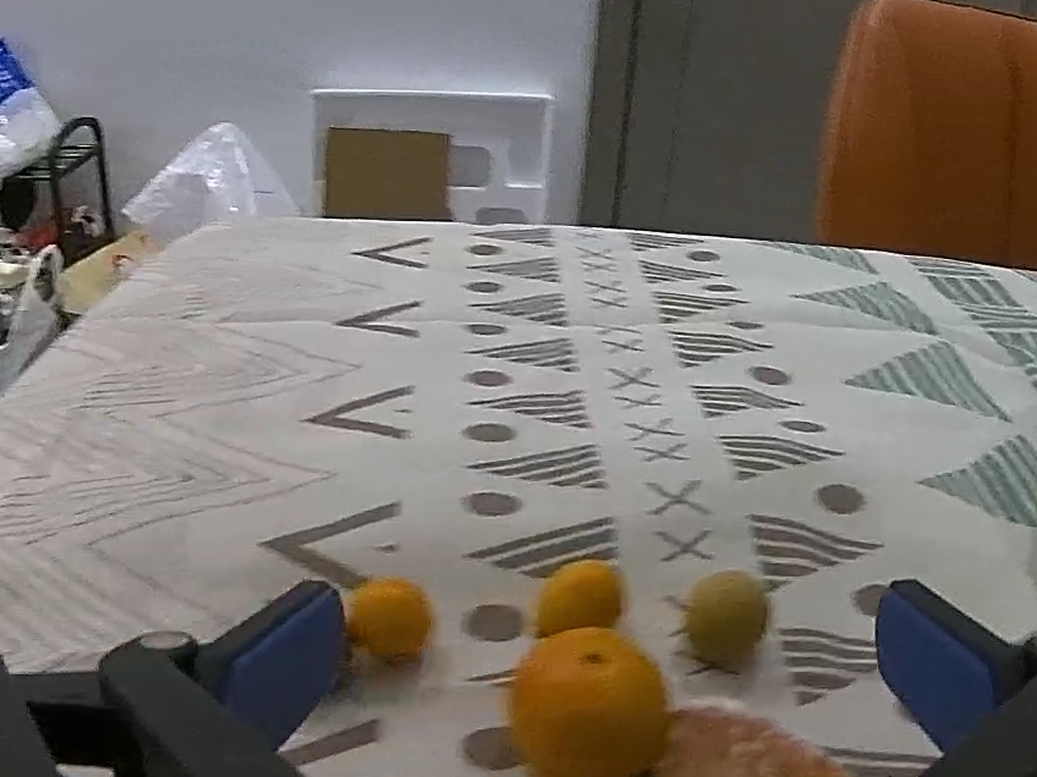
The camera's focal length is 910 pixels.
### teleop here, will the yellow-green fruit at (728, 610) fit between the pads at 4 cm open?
yep

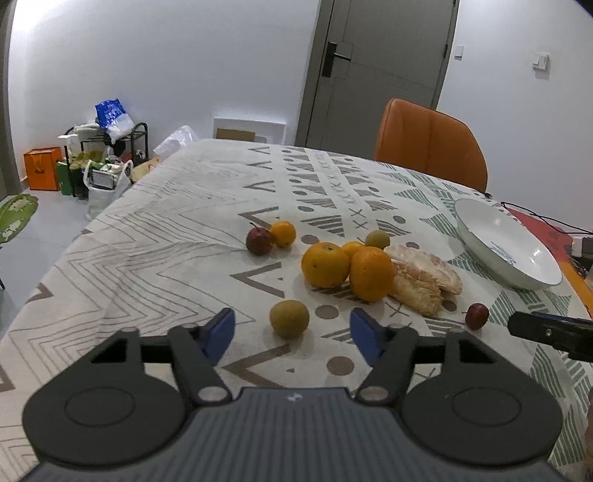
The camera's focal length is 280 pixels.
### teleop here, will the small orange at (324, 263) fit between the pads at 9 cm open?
yep

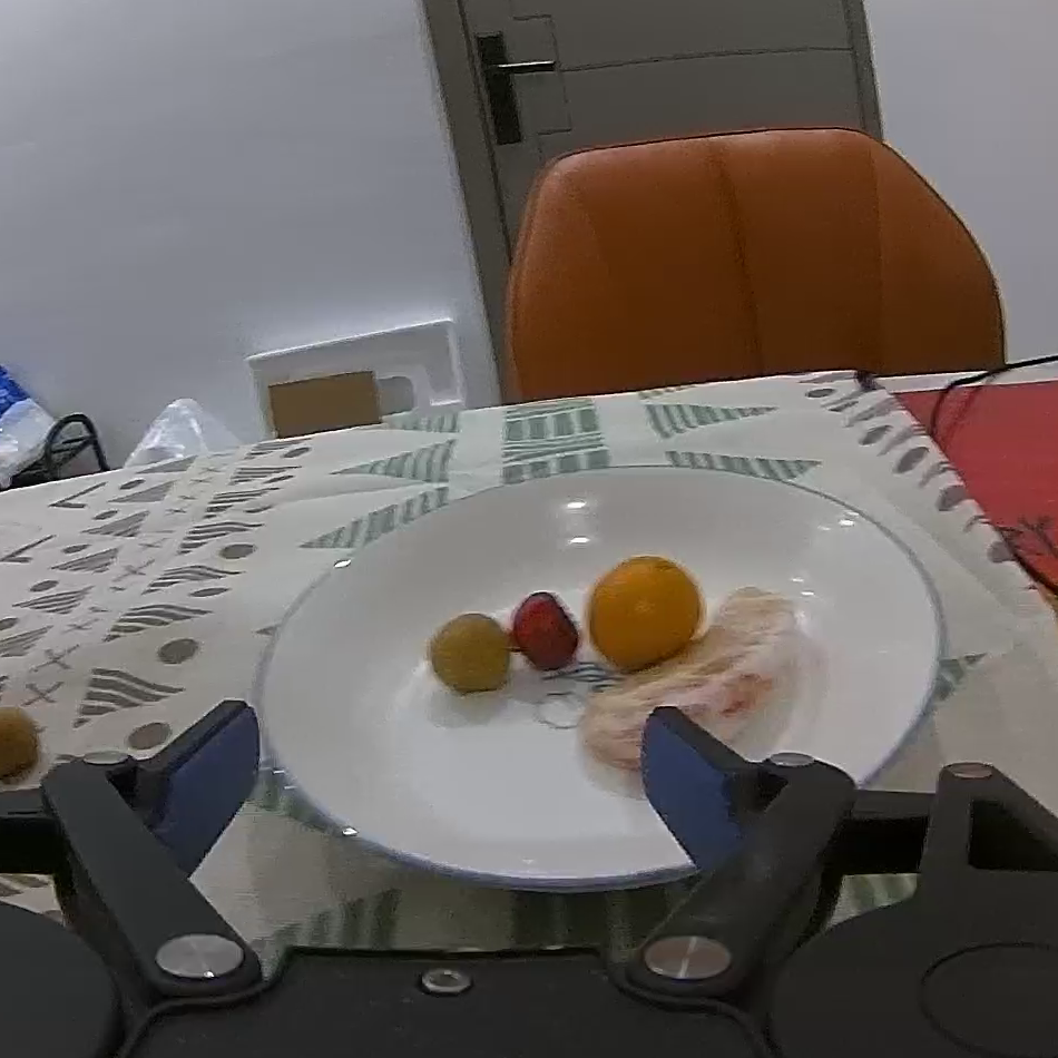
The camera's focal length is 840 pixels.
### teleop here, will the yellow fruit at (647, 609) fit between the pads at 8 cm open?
yep

